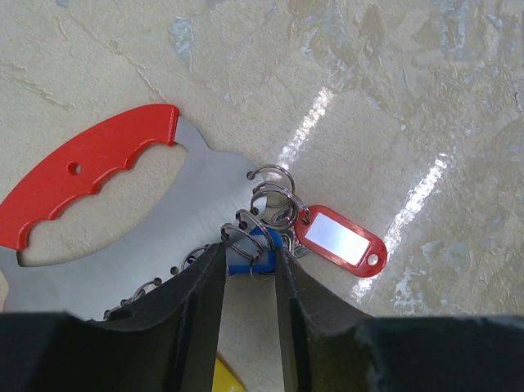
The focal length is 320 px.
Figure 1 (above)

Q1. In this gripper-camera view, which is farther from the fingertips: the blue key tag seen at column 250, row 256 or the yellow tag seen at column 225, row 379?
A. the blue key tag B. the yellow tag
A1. B

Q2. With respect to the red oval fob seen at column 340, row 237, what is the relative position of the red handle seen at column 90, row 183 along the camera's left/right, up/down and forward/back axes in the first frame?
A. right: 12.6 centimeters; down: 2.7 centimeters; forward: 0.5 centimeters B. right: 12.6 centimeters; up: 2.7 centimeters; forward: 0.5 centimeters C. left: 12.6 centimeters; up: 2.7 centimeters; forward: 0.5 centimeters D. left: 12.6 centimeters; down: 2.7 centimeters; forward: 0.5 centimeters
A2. C

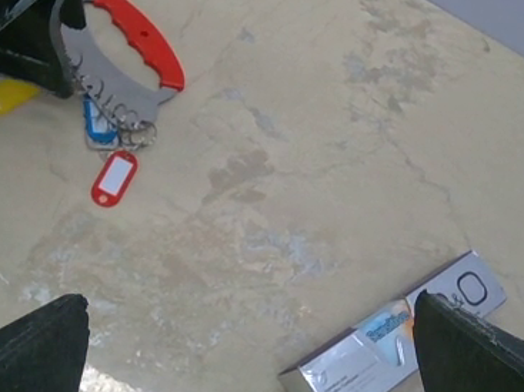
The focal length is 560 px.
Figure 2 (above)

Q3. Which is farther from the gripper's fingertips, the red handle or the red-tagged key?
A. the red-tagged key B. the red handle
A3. B

